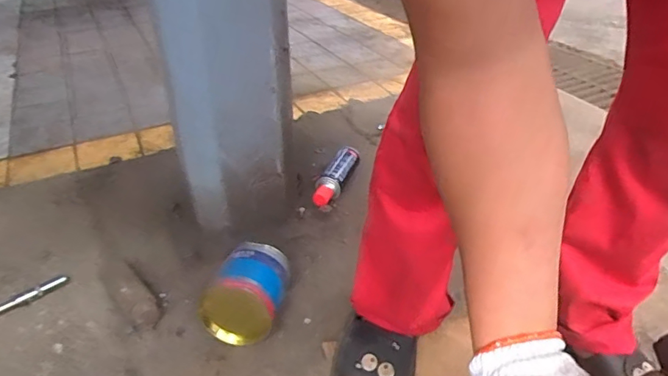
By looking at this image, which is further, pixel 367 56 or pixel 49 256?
pixel 367 56

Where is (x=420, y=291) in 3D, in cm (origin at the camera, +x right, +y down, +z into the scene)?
(10.7, 12.7, 59.8)

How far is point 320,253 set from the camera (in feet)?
3.02

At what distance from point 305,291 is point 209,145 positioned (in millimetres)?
302

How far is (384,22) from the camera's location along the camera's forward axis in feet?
6.98

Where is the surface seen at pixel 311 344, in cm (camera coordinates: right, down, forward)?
(-3.5, 24.2, 75.7)

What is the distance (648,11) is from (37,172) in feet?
4.21

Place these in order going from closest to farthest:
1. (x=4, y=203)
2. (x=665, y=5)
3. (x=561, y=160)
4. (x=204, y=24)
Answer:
1. (x=561, y=160)
2. (x=665, y=5)
3. (x=204, y=24)
4. (x=4, y=203)

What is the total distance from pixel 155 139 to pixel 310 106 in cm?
49.0

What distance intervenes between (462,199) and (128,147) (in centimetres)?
110.8

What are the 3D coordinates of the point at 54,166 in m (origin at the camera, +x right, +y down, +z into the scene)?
(-0.704, -0.056, 1.216)

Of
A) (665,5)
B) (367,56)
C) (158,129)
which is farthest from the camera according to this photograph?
(367,56)

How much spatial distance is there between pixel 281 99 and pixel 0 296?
24.13 inches

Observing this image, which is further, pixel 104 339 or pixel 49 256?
pixel 49 256

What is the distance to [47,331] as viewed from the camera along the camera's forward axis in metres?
0.79

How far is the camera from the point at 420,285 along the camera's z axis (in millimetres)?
592

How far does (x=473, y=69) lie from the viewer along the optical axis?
0.33m

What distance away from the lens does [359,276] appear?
0.68 m

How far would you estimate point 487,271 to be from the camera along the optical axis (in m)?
0.35

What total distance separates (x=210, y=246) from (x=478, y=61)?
706mm

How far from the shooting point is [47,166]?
1215mm

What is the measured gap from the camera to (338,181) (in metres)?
1.06
